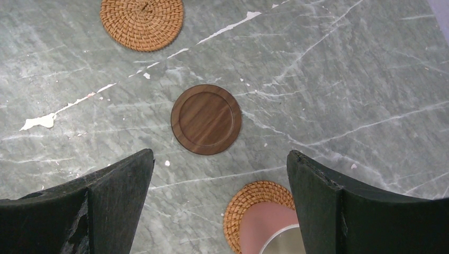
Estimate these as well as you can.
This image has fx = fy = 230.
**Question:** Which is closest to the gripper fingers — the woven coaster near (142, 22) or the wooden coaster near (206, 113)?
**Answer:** wooden coaster

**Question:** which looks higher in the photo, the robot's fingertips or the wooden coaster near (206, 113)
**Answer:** the wooden coaster near (206, 113)

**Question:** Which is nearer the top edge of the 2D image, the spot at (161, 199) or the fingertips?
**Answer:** the fingertips

